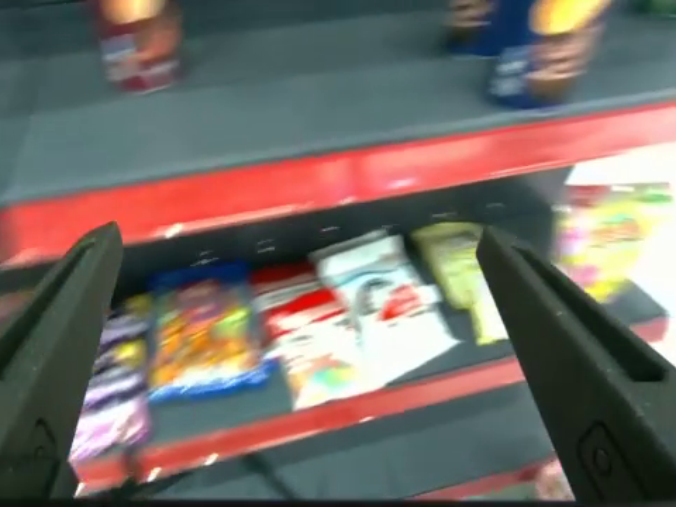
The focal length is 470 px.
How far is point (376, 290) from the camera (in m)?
0.736
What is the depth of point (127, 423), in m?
0.617
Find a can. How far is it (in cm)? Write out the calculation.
Location: (540, 65)
Endpoints: (520, 30), (583, 71)
Span in the image = √((583 - 520)² + (71 - 30)²) = 75 px
True span ≈ 6.0 cm
Distance = focal length · true span / span in the image = 470 · 6.0 / 75 = 37.6 cm
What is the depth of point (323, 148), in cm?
36.8
